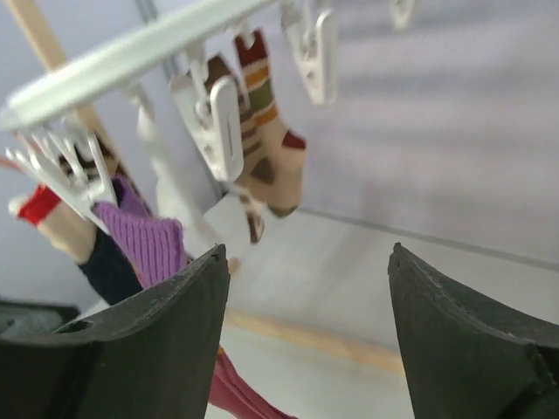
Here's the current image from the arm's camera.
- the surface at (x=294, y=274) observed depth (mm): 726
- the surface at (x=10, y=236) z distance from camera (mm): 750
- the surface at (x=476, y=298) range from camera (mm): 88
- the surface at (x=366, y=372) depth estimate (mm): 532
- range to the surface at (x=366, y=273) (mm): 681
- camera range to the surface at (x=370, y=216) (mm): 819
